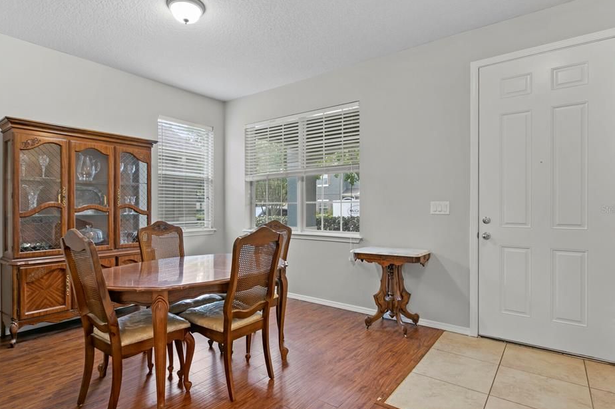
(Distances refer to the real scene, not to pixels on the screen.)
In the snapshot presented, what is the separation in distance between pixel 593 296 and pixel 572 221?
57cm

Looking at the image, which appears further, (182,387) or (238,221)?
(238,221)

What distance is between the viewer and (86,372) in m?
2.00

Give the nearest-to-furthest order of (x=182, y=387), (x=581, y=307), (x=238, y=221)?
(x=182, y=387), (x=581, y=307), (x=238, y=221)

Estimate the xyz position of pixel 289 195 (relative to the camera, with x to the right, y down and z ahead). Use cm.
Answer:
(-24, -12, 469)

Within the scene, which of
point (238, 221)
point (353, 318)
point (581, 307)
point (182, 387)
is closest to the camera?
point (182, 387)

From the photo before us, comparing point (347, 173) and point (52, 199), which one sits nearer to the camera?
point (52, 199)

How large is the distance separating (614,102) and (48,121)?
492 centimetres

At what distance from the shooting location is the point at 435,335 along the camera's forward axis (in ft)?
10.6

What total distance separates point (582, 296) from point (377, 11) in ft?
9.04

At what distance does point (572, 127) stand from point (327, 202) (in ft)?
8.03

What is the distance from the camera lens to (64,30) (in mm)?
3164

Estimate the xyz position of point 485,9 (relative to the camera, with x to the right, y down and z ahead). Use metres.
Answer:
(1.45, -1.58, 2.94)

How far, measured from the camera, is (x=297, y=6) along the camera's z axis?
284 cm

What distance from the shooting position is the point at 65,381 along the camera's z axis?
7.62 feet

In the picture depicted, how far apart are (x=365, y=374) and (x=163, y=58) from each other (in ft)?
11.7

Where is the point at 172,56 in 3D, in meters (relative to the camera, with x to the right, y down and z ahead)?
(-1.42, -1.55, 3.73)

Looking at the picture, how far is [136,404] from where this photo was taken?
6.73 ft

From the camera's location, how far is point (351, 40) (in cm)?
345

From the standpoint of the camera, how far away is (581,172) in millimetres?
2785

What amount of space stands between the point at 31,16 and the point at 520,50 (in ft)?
13.4

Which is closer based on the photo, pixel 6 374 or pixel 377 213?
pixel 6 374

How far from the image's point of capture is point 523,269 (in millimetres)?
3015
